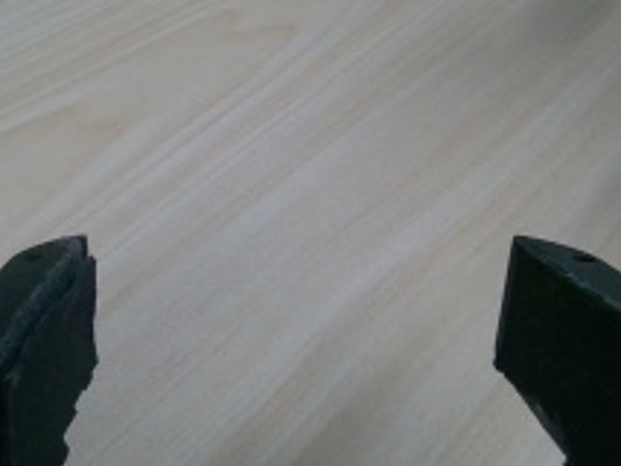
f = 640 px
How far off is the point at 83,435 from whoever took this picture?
Around 14.2cm.
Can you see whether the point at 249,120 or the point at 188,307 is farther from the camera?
The point at 249,120.
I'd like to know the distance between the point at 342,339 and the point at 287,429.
Around 2.9cm.
